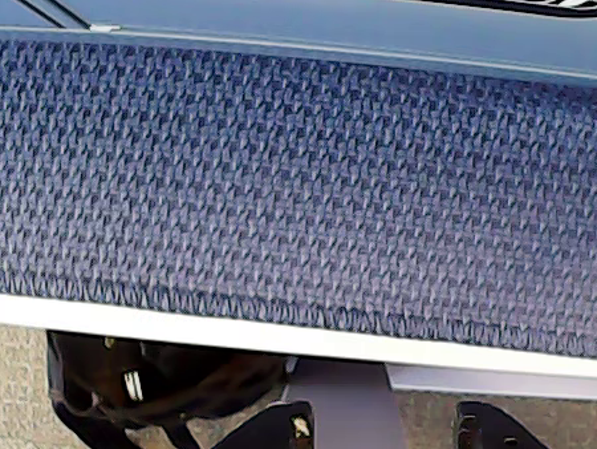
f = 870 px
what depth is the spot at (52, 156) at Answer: about 29.2 centimeters
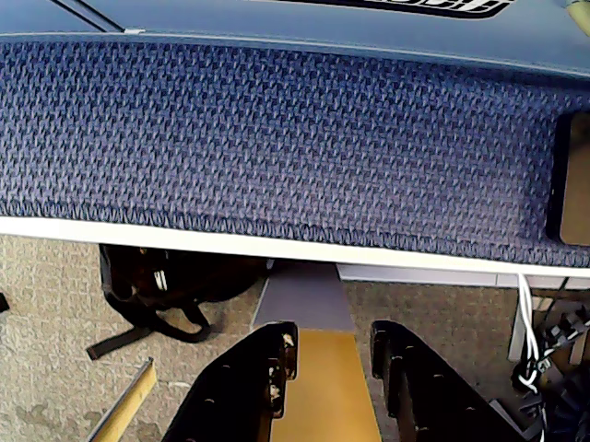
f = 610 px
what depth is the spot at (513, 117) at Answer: about 27.7 centimeters
